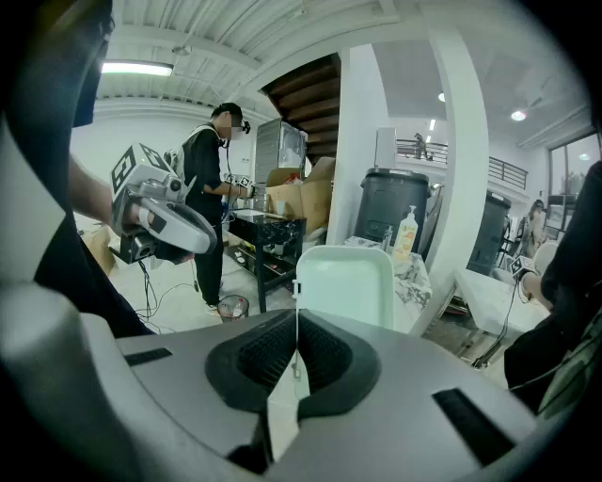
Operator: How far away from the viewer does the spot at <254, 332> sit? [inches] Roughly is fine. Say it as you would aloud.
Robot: three inches
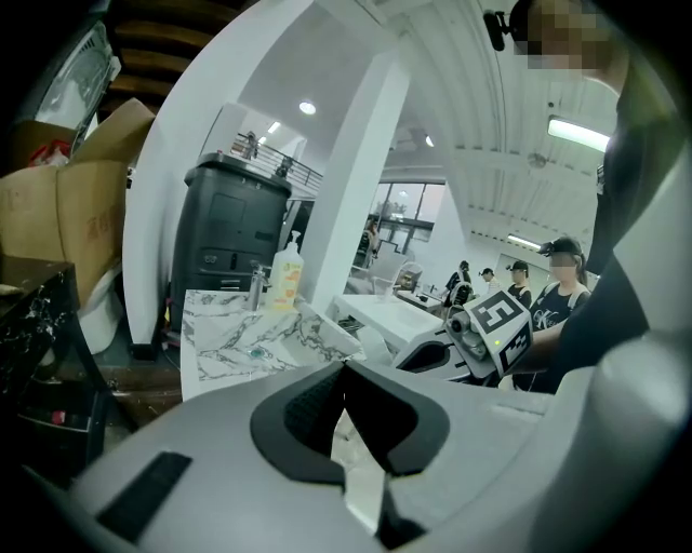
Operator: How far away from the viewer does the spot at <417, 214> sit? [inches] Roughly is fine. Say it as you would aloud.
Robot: two hundred six inches
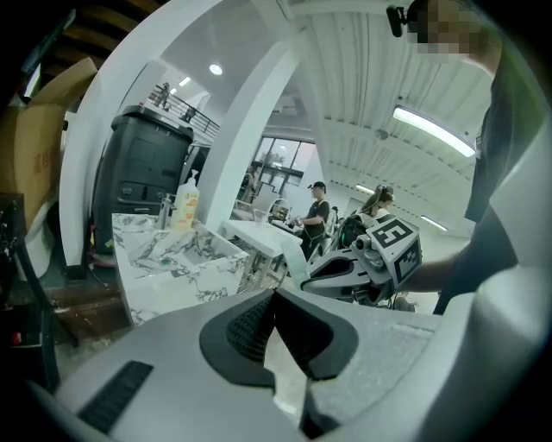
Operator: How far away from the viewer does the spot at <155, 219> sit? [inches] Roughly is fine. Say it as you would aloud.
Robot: nineteen inches
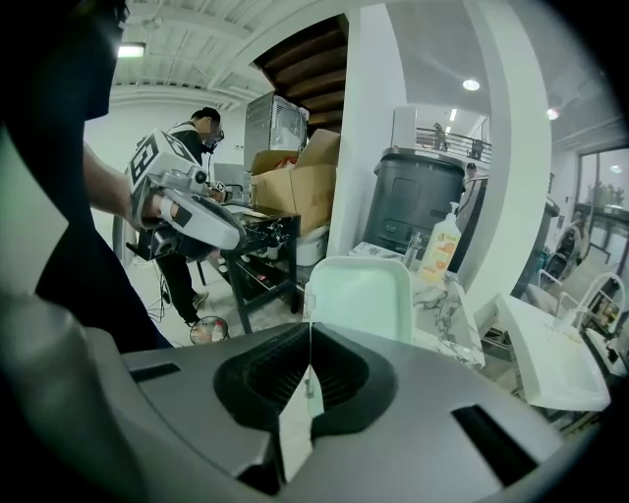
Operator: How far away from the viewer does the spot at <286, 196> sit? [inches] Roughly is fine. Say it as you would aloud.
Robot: thirty-seven inches
